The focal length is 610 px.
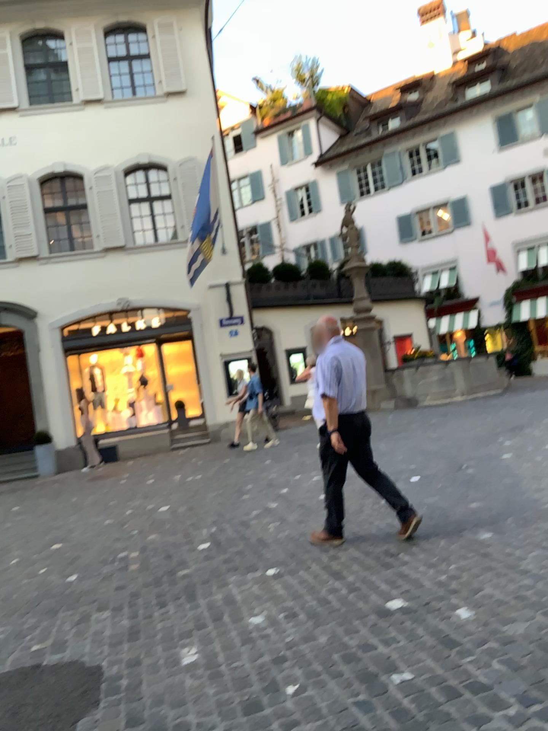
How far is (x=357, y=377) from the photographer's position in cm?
435

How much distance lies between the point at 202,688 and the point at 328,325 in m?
2.52

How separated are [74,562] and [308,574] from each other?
2107 mm

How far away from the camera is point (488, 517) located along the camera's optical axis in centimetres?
425

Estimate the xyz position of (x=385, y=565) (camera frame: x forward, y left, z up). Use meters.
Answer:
(3.73, -0.69, -1.27)

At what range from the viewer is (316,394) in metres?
4.36

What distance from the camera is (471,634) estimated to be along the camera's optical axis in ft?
9.10

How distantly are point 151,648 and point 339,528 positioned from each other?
5.66ft

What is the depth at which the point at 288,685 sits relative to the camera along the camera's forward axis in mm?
2600

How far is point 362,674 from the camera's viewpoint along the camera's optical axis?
2.59 meters

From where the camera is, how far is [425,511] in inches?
179

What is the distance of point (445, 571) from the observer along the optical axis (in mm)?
3502

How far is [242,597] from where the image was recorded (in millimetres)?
3602

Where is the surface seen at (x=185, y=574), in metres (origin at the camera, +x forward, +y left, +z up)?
(4.16, 0.59, -1.47)

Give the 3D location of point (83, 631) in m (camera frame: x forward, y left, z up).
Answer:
(3.51, 1.09, -1.57)
